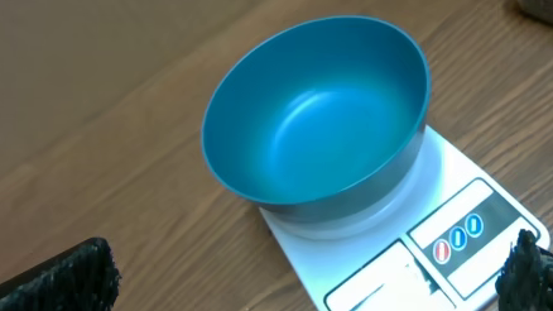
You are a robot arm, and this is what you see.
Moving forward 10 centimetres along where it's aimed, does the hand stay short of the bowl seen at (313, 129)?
Yes
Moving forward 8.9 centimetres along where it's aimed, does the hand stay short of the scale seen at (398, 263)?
Yes
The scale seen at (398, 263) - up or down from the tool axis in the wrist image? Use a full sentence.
For the fingers to point right at the scale seen at (398, 263), the wrist-cam view says move down.
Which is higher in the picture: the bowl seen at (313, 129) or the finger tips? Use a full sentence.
In the picture, the bowl seen at (313, 129) appears higher than the finger tips.
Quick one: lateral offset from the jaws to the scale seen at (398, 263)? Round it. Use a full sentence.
The sideways correction needed to align the end effector with the scale seen at (398, 263) is 6 centimetres to the right.
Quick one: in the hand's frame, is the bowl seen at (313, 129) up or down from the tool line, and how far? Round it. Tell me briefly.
It's 9 centimetres down.
